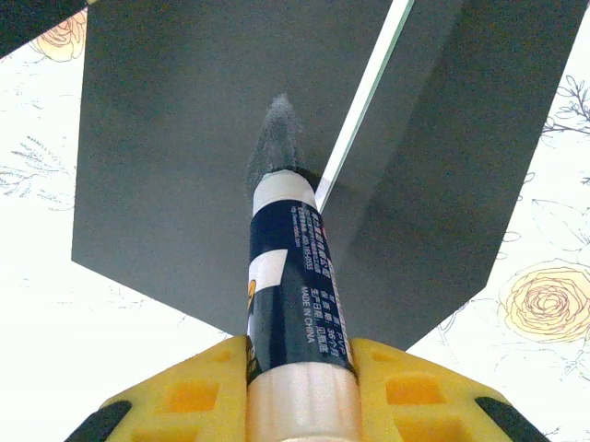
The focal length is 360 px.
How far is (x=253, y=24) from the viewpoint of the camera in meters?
0.12

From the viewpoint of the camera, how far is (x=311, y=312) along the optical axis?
81 mm

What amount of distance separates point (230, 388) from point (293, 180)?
0.248 ft

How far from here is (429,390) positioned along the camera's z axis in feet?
0.23

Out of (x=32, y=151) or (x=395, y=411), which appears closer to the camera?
(x=395, y=411)

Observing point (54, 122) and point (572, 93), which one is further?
point (54, 122)

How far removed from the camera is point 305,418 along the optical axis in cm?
6.4

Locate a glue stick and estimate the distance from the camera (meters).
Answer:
(290, 276), 0.089 meters

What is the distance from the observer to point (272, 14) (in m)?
0.12

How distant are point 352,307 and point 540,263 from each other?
7.4 cm

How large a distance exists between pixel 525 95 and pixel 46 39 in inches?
6.98

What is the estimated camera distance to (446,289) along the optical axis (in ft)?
0.48

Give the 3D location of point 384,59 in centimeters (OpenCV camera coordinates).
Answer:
(2.8, -5.3, 11.7)

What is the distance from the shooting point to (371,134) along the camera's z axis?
0.417 ft

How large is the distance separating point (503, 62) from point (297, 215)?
8.0 centimetres

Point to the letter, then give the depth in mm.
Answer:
[364, 101], 123 mm

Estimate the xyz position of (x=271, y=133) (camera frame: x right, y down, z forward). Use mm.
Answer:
(-10, -33, 135)

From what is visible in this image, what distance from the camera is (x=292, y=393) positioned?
2.65 inches
